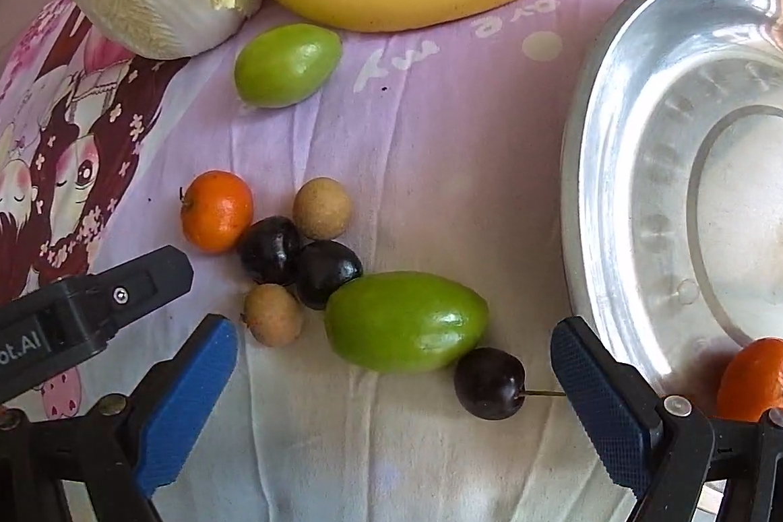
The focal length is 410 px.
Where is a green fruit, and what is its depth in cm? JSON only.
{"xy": [388, 322], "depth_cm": 13.2}
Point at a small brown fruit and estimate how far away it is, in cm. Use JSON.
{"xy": [321, 204], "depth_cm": 16.3}
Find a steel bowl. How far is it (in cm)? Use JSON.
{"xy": [728, 113], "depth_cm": 13.9}
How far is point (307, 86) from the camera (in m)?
0.187
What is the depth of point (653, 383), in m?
0.119
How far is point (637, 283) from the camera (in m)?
0.134
